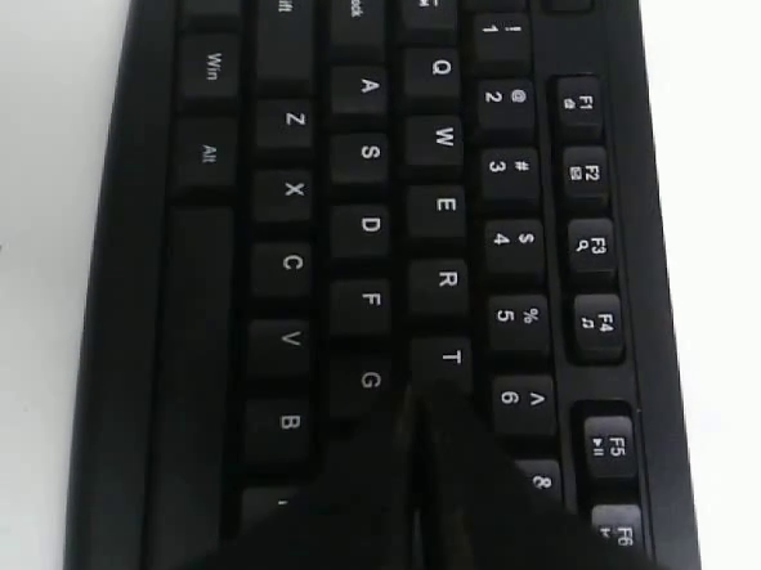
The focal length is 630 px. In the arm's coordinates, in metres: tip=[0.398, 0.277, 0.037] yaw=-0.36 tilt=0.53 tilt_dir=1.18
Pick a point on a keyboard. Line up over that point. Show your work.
Keyboard: at (365, 198)
Spot straight below the gripper: (413, 447)
Error right in the image ≈ -0.013 m
Error up in the image ≈ 0.061 m
Image right, in the arm's axes = (cos(yaw), sin(yaw)) = (cos(-0.36), sin(-0.36)) = (0.936, -0.352)
Image up, in the arm's axes = (-sin(yaw), cos(yaw)) = (0.352, 0.936)
Move = error right × image right + error up × image up = -0.013 × (0.936, -0.352) + 0.061 × (0.352, 0.936) = (0.009, 0.062) m
New position = tip + move = (0.398, 0.277) + (0.009, 0.062) = (0.407, 0.339) m
Distance to move = √(0.009² + 0.062²) = 0.063 m
Lined up to begin with (within 0.02 m)? 0.063 ≥ 0.02, so no
